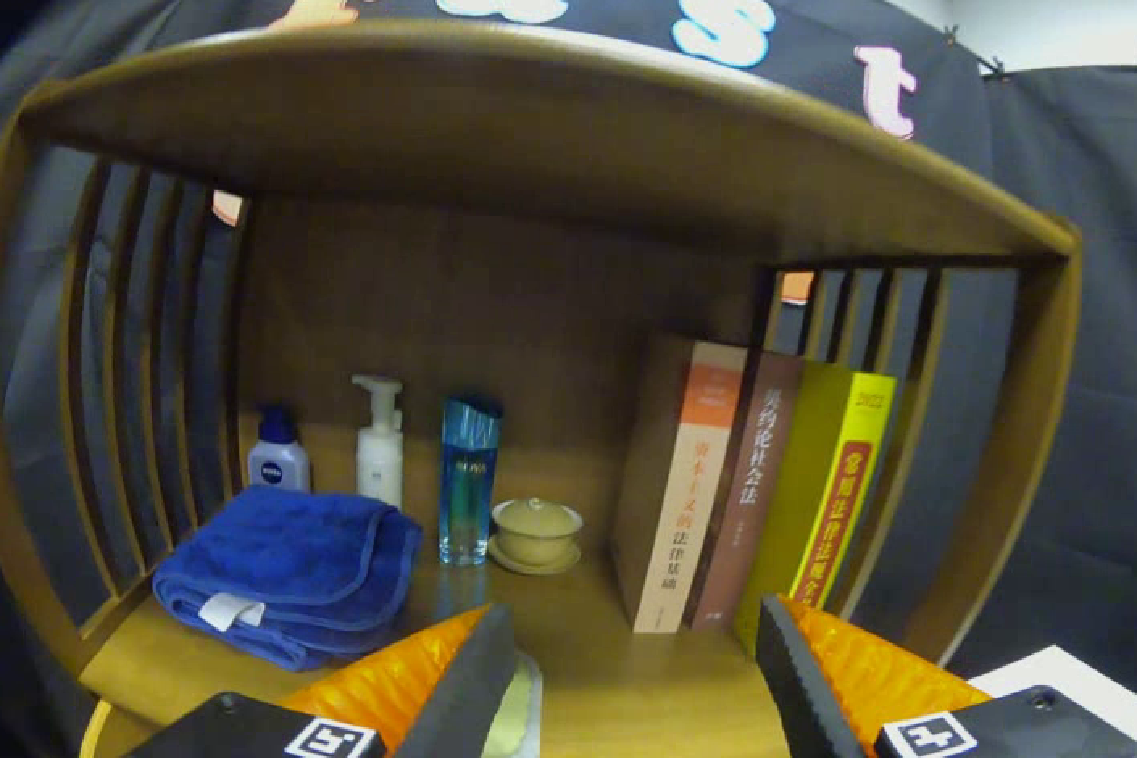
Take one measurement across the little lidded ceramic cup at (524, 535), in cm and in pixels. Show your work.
Physical span ≈ 7.9 cm
Edge pixels: (493, 534), (578, 538)
Apparent span = sqrt((578 - 493)^2 + (538 - 534)^2) = 85 px
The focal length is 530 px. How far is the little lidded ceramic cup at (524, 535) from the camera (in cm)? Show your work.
Distance from the camera = focal length * physical span / apparent span = 530 * 7.9 / 85 = 49.3 cm
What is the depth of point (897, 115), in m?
0.876
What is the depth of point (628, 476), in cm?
51.7
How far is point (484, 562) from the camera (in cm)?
48.8
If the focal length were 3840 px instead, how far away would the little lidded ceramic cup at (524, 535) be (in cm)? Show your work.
Distance from the camera = focal length * physical span / apparent span = 3840 * 7.9 / 85 = 356.9 cm
